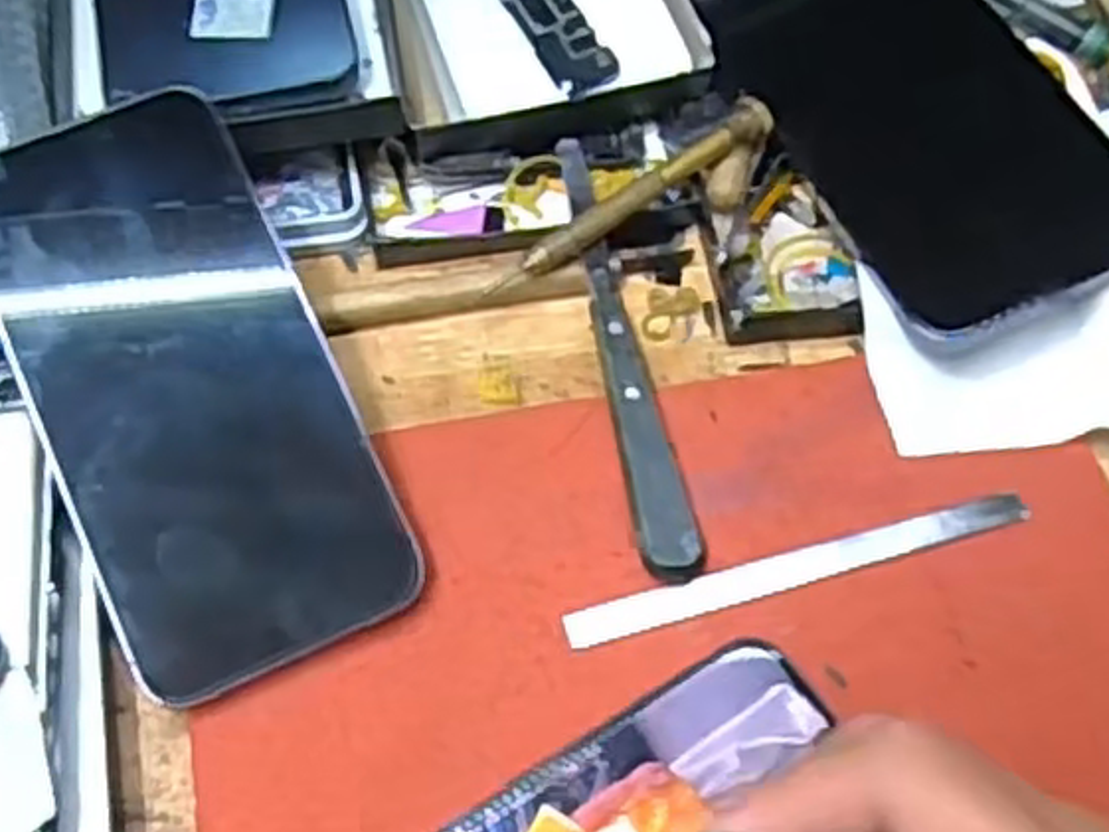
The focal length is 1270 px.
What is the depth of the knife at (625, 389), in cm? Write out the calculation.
Edge pixels: (569, 139), (679, 580)
Real size across the line of sight ~ 13.0 cm
Size in the image = sqrt((679 - 569)**2 + (580 - 139)**2) = 455 px
Distance from the camera = focal length * real size / size in the image = 1270 * 13.0 / 455 = 36.3 cm
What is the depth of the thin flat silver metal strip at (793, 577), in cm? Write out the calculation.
Edge pixels: (564, 636), (1025, 504)
Real size across the line of sight ~ 12.6 cm
Size in the image = sqrt((1025 - 564)**2 + (636 - 504)**2) = 480 px
Distance from the camera = focal length * real size / size in the image = 1270 * 12.6 / 480 = 33.3 cm
